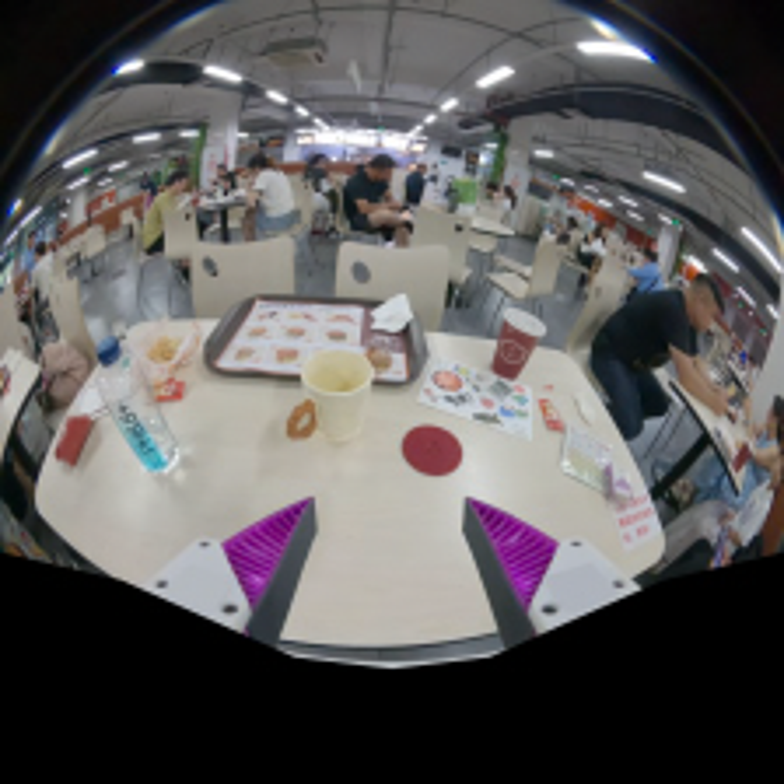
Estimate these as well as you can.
How much jaw opening does the yellowish cup at <334, 376> require? Give it in millimeters. Tell me briefly. Best guess: 71 millimeters.
depth from camera for the tray at <411, 337>
Give it in millimeters. Tell me briefly. 604 millimeters, roughly.
Okay, and how long is the yellowish cup at <334, 376>? Give it in millimeters. Tell me briefly. 120 millimeters or so.
